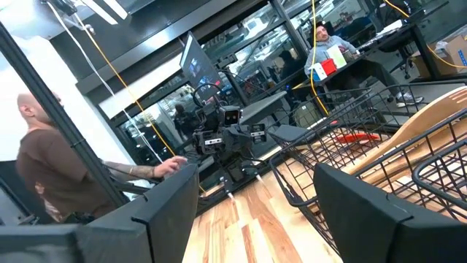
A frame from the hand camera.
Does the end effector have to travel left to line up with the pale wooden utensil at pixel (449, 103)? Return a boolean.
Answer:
False
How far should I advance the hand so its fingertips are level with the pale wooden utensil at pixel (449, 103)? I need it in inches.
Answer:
7.0 in
